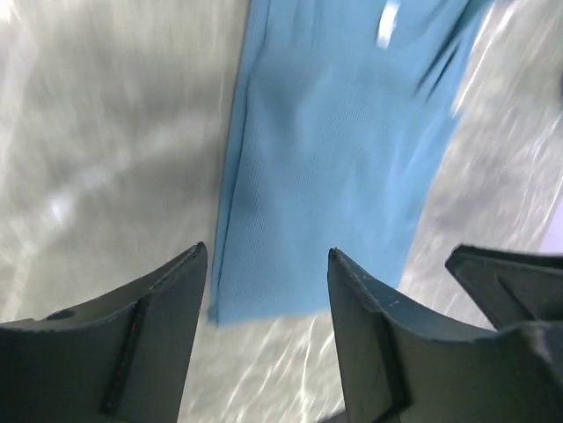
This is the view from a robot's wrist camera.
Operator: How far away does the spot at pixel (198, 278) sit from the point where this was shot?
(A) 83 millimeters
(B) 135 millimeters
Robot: (B) 135 millimeters
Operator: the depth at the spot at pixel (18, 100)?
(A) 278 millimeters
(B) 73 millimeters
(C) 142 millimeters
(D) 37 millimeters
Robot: (C) 142 millimeters
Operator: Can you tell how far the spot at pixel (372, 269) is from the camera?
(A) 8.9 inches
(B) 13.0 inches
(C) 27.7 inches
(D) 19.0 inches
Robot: (B) 13.0 inches
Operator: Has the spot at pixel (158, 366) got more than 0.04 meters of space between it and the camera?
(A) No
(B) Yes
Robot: (B) Yes
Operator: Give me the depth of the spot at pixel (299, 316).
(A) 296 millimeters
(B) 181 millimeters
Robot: (A) 296 millimeters
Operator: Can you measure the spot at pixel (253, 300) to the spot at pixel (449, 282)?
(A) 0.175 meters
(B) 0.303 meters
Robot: (B) 0.303 meters
